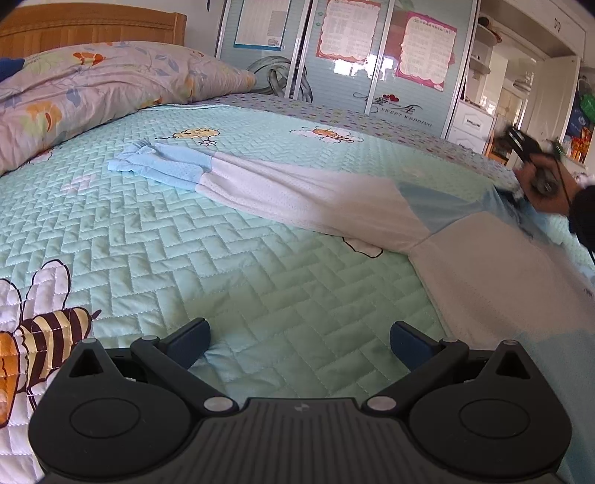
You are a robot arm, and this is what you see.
**Question:** From the camera, how far is point (92, 218)? Report lengths in millimetres.
**Answer:** 198

**Question:** Point (77, 239): how much farther than point (310, 383)? Report lengths in millimetres.
**Answer:** 43

**Question:** is point (381, 403) closer than 40 mm to the camera
Yes or no?
**Answer:** no

**Question:** quick q: point (167, 68) under 400 mm from the cam? Yes or no?
**Answer:** no

**Question:** Find the distance between point (175, 45) and the camera. Report lengths in millimetres.
**Answer:** 773

**Question:** depth from camera for point (338, 72)
Report lengths in millimetres.
**Answer:** 1898

**Question:** Work out how far point (381, 403) is from point (167, 68). Report lengths in millimetres.
**Answer:** 980

